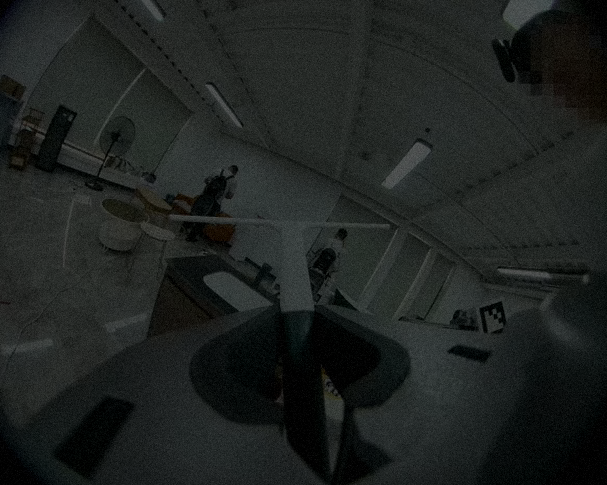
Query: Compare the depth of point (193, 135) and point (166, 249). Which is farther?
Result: point (193, 135)
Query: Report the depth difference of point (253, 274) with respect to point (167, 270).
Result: 243 cm
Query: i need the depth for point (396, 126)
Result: 143 cm
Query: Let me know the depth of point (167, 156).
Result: 289 cm
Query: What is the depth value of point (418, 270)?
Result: 328 cm
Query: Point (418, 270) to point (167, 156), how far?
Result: 681 cm
